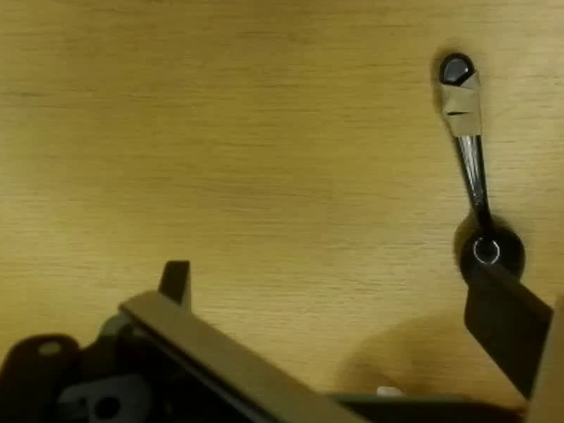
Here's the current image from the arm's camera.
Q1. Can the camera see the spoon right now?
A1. Yes

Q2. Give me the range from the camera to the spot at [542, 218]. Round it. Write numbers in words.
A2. Thirty-one centimetres

